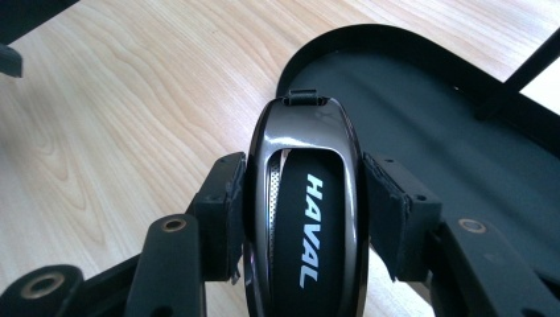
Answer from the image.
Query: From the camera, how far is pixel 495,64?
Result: 10.5in
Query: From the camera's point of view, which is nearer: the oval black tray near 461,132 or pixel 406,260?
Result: Pixel 406,260
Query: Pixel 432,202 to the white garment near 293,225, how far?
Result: No white garment in this image
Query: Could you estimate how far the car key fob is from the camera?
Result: 3.5in
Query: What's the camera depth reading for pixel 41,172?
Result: 10.7in
